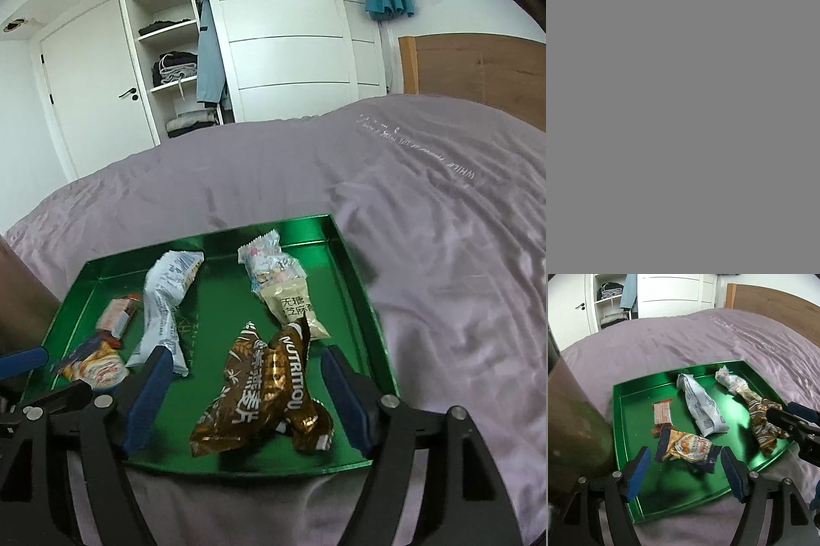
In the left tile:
Input: what depth is the bedspread seen at (464, 253) at
Output: about 227 millimeters
Input: Tell me the distance between the beige packet seen at (292, 302) and the white-blue packet seen at (268, 261).
Output: about 56 millimeters
Input: the depth at the beige packet seen at (292, 302)?
Output: about 196 millimeters
